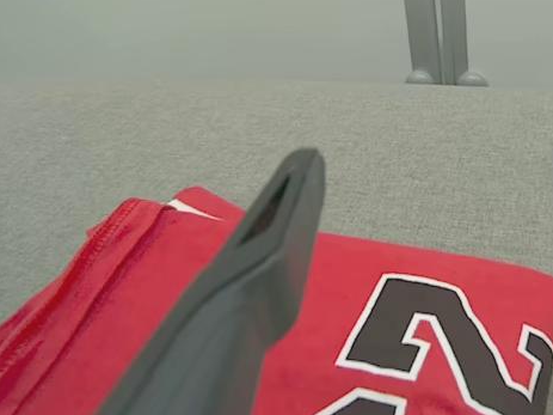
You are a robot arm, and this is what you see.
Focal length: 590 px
<question>Which is nearer to the camera, would you say: point (233, 152) or point (135, 410)? Answer in a sentence.</question>
<answer>Weighing point (233, 152) against point (135, 410) for camera distance, the nearer is point (135, 410).</answer>
<question>How far away does point (421, 359) sit from the point where this was shot? Measure in centimeters. Answer in a sentence.</question>
<answer>Point (421, 359) sits 19.9 cm from the camera.</answer>
<question>Please tell me the depth of point (422, 200) as seen from the camera. Measure in centimeters. Answer in a sentence.</question>
<answer>Point (422, 200) lies at roughly 31.0 cm from the camera.</answer>
<question>Tell me how far it is between point (421, 359) and point (507, 219). Measure in centimeters. Answer in a sentence.</question>
<answer>The distance from point (421, 359) to point (507, 219) is 11.6 cm.</answer>
<question>From the camera's point of view, which is nearer: point (305, 386) or point (507, 219)? Answer in a sentence.</question>
<answer>For point (305, 386) versus point (507, 219), closer to the camera is point (305, 386).</answer>
<question>Give me the range from the camera to point (388, 201). Measure in centimeters. Answer in a sentence.</question>
<answer>The distance from the camera to point (388, 201) is 31.6 cm.</answer>
